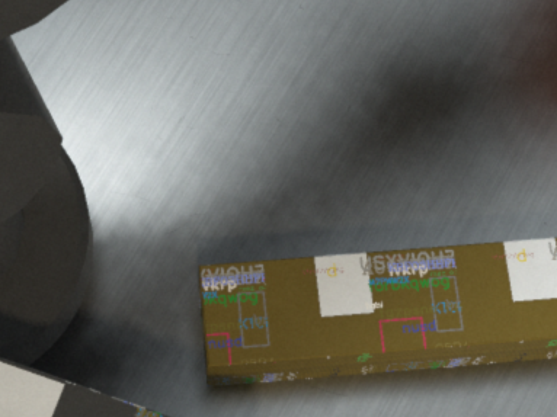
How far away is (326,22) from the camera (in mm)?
703

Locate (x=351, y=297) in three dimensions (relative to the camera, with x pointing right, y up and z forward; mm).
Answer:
(31, -38, 614)

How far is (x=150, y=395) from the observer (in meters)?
0.632

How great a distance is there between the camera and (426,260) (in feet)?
2.040

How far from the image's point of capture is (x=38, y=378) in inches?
21.61

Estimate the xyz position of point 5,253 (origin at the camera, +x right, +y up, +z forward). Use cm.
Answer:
(-11.5, -1.9, 59.6)

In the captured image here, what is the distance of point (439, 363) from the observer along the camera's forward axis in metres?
0.636

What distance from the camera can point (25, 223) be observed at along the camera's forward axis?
0.620 meters

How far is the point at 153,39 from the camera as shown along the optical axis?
694 mm

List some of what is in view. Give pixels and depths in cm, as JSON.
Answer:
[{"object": "box", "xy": [422, 308], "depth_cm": 61.4}]

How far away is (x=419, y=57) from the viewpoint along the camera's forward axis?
69.8 cm
